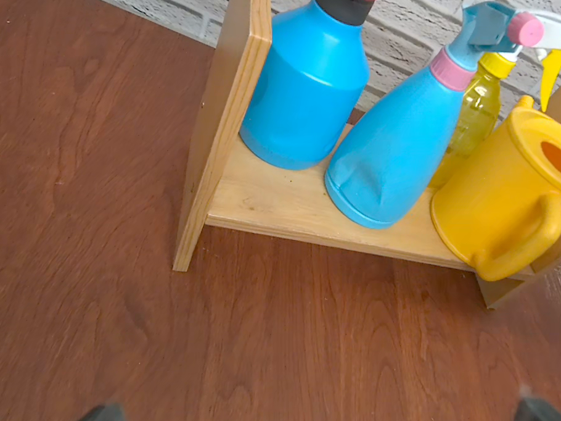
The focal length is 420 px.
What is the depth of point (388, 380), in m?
0.378
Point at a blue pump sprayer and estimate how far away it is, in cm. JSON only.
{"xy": [388, 155], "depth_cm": 32.6}
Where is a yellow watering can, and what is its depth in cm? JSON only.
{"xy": [502, 207], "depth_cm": 35.4}
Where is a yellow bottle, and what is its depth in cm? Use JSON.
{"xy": [482, 96], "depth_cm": 37.9}
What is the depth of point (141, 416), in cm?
28.6
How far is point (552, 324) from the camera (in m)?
0.511
